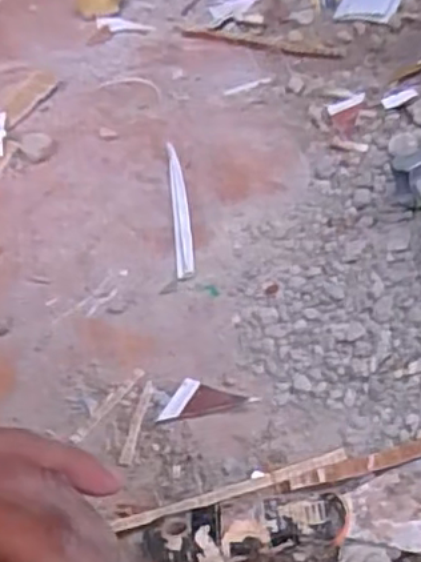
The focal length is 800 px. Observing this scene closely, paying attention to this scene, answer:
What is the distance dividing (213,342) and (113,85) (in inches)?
11.39

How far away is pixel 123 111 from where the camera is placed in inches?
27.27

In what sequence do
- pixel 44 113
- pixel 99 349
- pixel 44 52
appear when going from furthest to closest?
pixel 44 52, pixel 44 113, pixel 99 349

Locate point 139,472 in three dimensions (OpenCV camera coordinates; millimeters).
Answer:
(-42, 114, 471)

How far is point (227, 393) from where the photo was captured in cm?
50.7

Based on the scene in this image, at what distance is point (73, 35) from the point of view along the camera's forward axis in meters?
0.779

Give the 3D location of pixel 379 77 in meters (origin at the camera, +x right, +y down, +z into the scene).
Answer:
(0.143, -0.169, 0.685)

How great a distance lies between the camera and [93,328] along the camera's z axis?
551 mm

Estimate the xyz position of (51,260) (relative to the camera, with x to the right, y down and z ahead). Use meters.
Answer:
(-0.114, -0.013, 0.592)

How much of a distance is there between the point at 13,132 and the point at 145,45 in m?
0.159

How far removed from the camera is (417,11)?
0.726m

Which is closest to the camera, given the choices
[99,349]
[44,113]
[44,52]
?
[99,349]

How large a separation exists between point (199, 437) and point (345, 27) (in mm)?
422

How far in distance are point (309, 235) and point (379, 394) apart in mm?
146

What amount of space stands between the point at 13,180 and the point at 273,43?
0.870ft

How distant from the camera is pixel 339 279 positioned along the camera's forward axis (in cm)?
54.7

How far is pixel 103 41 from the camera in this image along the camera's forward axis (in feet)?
2.514

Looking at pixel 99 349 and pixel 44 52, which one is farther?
pixel 44 52

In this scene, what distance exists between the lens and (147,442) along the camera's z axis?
0.484m

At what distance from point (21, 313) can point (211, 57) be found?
311mm

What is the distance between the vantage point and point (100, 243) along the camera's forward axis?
600mm
